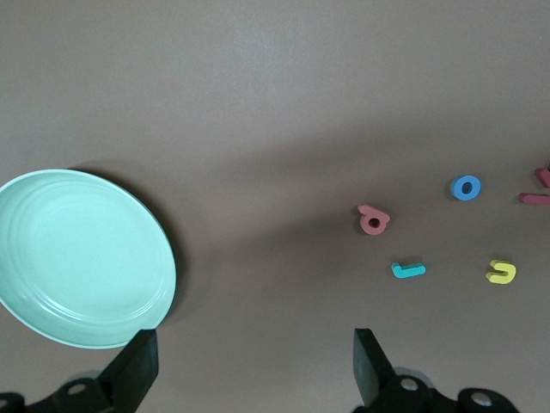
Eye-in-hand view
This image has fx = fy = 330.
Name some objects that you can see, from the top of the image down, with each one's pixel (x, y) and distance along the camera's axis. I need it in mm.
- blue plastic ring: [464, 187]; 315 mm
- mint green plate: [84, 263]; 350 mm

